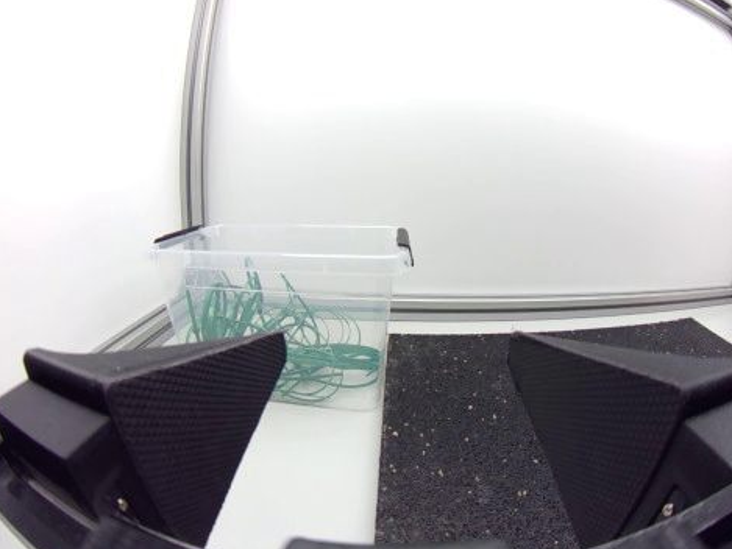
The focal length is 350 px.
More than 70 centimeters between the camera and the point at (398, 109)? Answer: No.
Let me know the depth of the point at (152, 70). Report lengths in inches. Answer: 16.8 inches.
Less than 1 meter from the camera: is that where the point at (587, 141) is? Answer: Yes.
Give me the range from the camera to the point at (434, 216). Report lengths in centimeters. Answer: 60.6 centimeters.
